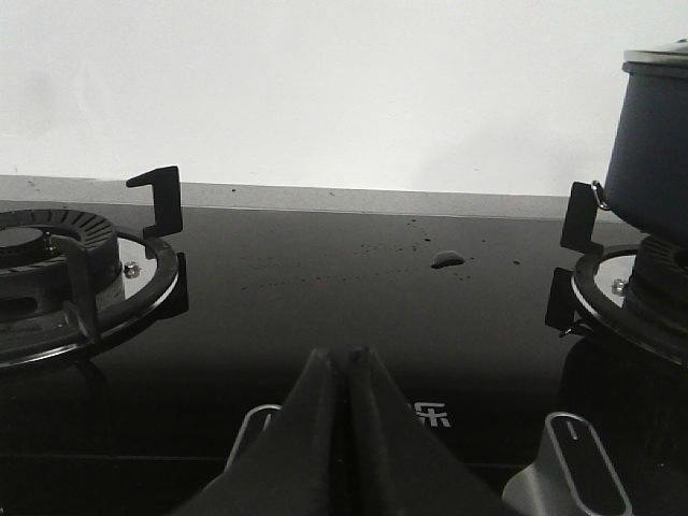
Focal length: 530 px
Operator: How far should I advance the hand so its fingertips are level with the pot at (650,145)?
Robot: About 17.6 cm along the axis.
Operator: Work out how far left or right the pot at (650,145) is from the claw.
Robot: Something like 16.1 cm to the right.
